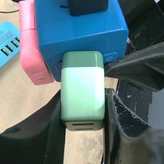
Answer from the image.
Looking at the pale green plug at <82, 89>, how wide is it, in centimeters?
2.7cm
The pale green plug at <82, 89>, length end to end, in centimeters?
5.2cm
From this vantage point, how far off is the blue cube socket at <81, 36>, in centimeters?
11.7cm
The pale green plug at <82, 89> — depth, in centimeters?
11.7cm
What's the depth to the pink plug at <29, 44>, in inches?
5.0in
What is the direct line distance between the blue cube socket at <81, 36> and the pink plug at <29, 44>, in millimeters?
37mm
